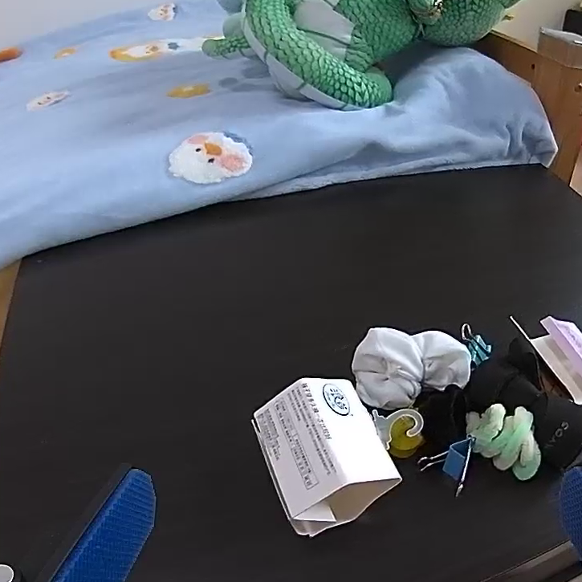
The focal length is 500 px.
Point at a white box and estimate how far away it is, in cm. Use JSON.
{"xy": [325, 445], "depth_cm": 22.3}
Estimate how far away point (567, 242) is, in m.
0.435
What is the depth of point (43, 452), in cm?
25.8
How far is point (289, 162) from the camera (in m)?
0.456
